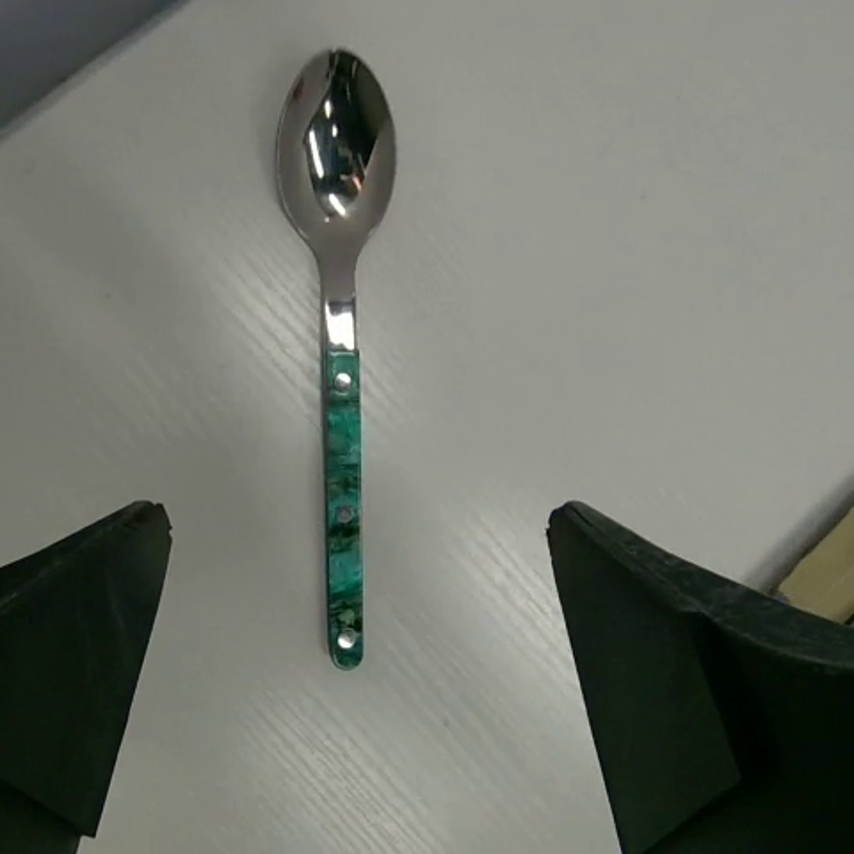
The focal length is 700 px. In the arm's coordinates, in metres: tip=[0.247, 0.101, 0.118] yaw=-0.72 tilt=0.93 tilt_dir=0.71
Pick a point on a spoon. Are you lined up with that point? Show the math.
Spoon: pixel (340, 445)
Spot straight below the gripper: (317, 489)
Offset right in the picture ~ 0.007 m
Offset up in the picture ~ 0.016 m
Picture right, in the arm's axes = (cos(yaw), sin(yaw)) = (cos(-0.72), sin(-0.72)) = (0.752, -0.659)
Picture up, in the arm's axes = (-sin(yaw), cos(yaw)) = (0.659, 0.752)
Move = offset right * picture right + offset up * picture up = 0.007 * (0.752, -0.659) + 0.016 * (0.659, 0.752) = (0.016, 0.007) m
Goal = tip + move = (0.247, 0.101) + (0.016, 0.007) = (0.263, 0.108) m
Length of the move = sqrt(0.016**2 + 0.007**2) = 0.017 m
Lined up (within 0.02 m)? 0.017 < 0.02, so yes
